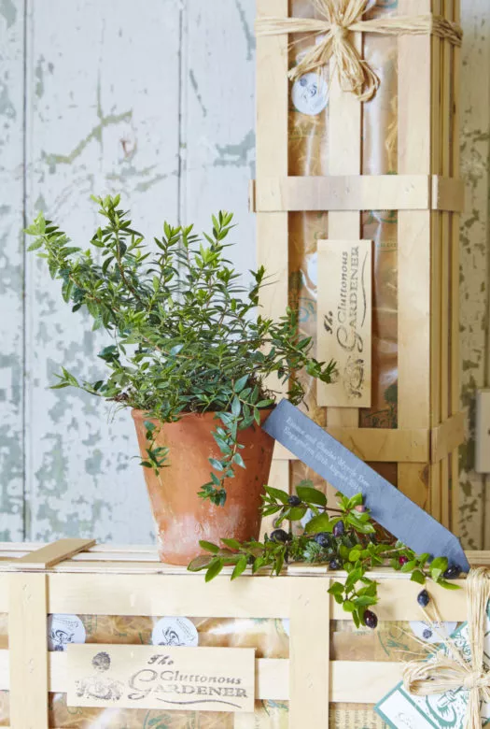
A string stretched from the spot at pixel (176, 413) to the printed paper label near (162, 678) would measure 0.25 meters.
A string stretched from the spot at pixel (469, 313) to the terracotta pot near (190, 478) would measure 0.56 meters.
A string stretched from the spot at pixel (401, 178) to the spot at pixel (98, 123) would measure 0.51 meters.
